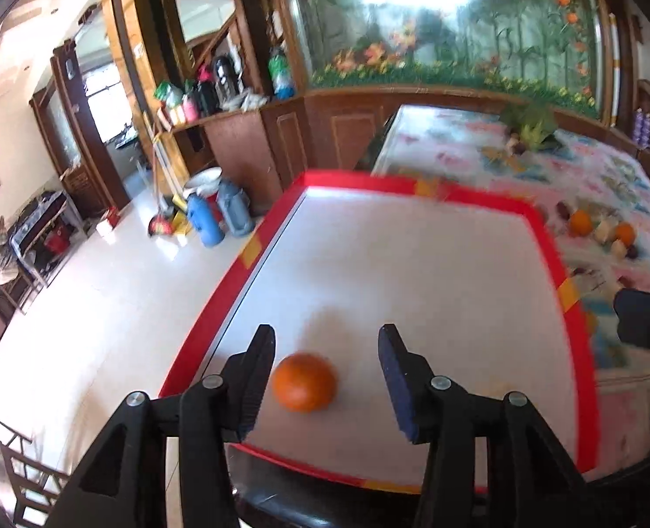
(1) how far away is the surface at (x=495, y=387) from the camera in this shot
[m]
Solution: Close to 0.122 metres.
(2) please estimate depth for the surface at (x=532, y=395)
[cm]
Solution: Its depth is about 11.1 centimetres.
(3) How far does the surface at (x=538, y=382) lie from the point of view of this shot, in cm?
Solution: I'd say 11.5 centimetres.
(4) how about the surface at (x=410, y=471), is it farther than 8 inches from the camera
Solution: no
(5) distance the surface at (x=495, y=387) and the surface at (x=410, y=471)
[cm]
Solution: approx 6.9 centimetres
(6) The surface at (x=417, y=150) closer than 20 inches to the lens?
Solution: yes
